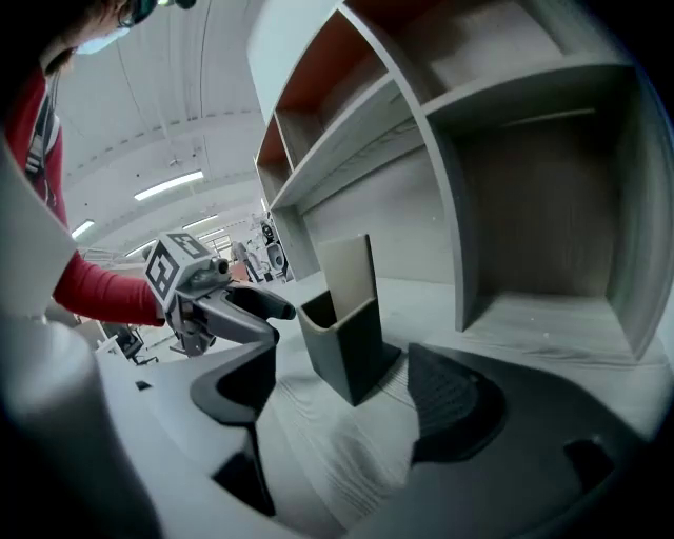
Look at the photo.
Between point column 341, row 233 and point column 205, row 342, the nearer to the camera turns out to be point column 205, row 342.
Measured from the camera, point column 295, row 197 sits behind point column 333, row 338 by 41cm.
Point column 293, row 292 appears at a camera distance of 56cm.
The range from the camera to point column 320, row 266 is 72cm.
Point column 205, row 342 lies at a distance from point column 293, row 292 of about 40cm.
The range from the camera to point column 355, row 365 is 13cm.
